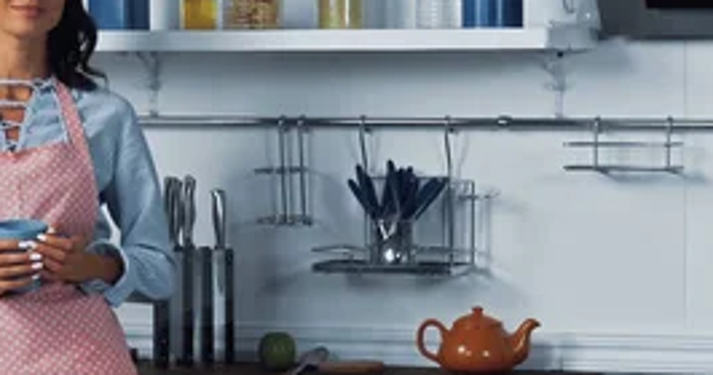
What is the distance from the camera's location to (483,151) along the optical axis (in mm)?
4782

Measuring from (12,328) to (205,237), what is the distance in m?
0.92

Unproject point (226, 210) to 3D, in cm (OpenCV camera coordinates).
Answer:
(-28, 5, 492)

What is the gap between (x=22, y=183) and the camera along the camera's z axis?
165 inches

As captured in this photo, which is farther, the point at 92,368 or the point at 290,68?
the point at 290,68

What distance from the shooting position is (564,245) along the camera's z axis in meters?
4.73

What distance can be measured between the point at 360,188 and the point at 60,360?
85 cm

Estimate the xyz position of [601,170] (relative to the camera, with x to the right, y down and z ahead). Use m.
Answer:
(0.50, -0.04, 4.66)

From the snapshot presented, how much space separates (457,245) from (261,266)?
0.44m

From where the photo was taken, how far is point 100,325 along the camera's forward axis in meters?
4.19

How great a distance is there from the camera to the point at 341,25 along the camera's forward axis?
182 inches

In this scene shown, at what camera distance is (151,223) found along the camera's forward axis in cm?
431

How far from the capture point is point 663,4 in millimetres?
4561

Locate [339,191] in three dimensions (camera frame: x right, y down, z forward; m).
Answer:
(-0.04, 0.01, 4.88)

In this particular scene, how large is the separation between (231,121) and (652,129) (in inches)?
36.0

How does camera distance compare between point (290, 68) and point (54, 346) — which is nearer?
point (54, 346)

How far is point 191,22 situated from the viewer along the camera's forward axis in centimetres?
475

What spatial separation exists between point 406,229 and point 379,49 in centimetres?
38

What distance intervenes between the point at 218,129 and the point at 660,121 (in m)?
0.97

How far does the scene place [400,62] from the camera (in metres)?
4.84

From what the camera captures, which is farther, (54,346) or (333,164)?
(333,164)
